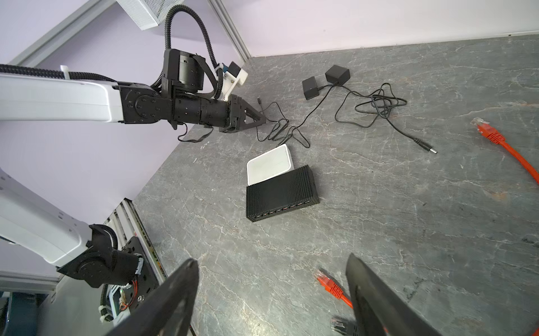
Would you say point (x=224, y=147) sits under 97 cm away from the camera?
Yes

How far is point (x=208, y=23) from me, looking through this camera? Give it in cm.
Approximately 72.9 cm.

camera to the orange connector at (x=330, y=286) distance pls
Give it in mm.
I'd say 260 mm.

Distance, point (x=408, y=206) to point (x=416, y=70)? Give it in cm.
About 28.5 cm, straight-line.

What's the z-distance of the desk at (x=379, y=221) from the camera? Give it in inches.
It's about 11.2 in away.

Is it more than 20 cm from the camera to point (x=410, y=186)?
Yes

